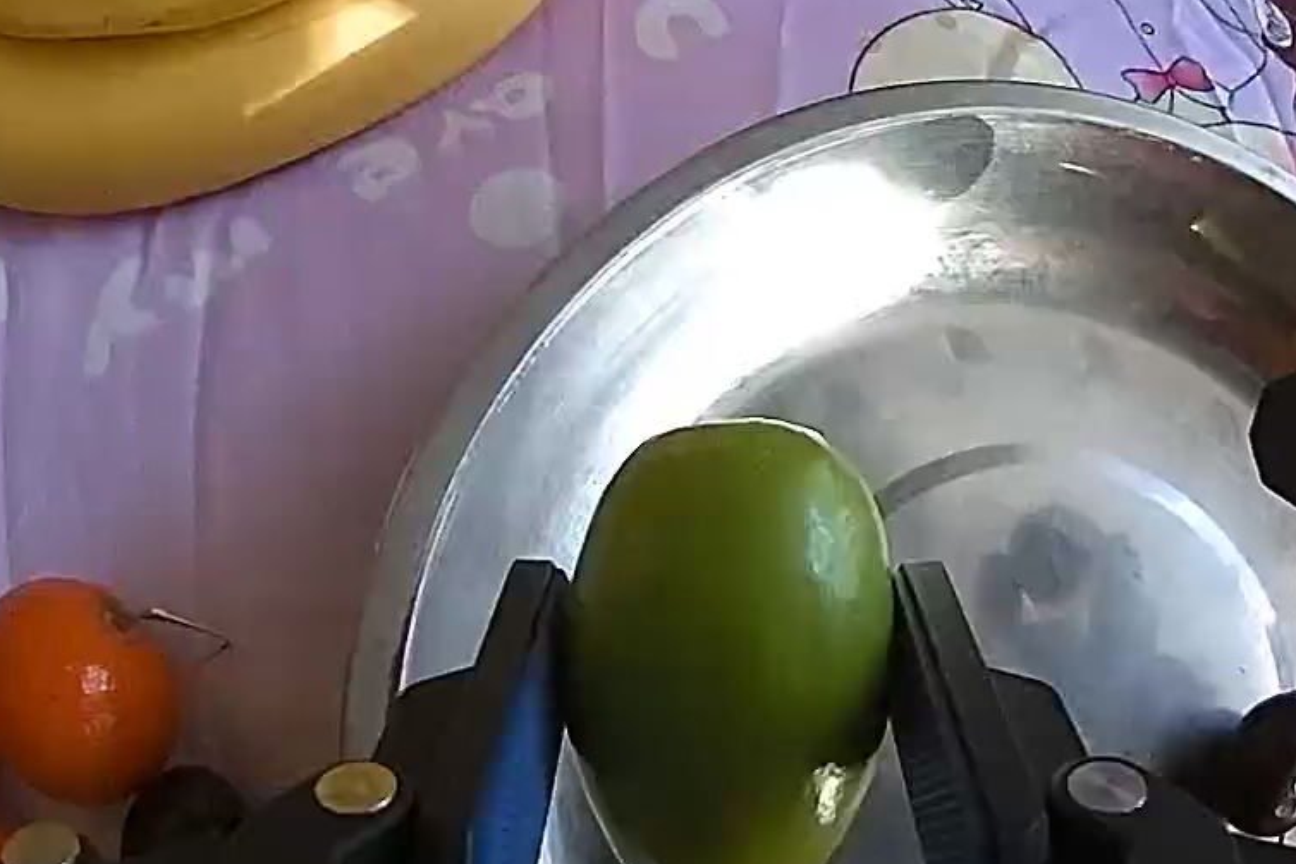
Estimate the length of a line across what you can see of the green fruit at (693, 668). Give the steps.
Physical size ≈ 3.4 cm
Endpoints: (564, 668), (889, 668)
Size in pixels = 889 - 564 = 325 px
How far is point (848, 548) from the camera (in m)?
0.106
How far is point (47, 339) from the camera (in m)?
0.175
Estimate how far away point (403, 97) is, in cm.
20.6
